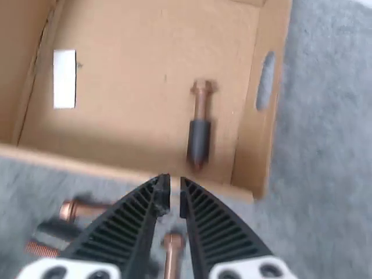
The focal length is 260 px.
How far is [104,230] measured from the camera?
91mm

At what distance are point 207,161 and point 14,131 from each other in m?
0.159

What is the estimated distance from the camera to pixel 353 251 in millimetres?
226

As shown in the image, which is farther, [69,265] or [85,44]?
[85,44]

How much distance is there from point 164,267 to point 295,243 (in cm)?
11.3

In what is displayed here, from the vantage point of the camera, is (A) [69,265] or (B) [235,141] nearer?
(A) [69,265]

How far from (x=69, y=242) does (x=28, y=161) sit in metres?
0.075

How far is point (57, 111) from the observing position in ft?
0.728

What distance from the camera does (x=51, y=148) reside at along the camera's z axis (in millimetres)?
218

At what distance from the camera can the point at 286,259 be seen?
8.72 inches

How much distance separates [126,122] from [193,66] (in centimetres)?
7.8

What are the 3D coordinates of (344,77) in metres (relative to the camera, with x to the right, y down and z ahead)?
(0.144, -0.059, 0.248)

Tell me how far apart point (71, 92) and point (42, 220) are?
0.107 meters

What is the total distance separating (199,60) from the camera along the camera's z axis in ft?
0.779

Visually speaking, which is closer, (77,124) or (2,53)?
(2,53)

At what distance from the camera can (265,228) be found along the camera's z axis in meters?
0.224

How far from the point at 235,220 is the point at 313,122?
0.578 ft

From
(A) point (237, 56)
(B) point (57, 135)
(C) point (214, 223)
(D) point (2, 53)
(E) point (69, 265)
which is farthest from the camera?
(A) point (237, 56)

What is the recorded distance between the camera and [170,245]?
0.668 ft

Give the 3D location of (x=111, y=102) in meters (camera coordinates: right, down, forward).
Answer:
(-0.069, -0.032, 0.227)

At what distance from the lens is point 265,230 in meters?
0.224

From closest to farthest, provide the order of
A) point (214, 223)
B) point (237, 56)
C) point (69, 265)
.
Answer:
point (69, 265) < point (214, 223) < point (237, 56)

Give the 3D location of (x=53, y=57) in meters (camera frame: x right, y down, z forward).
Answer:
(-0.120, -0.071, 0.228)
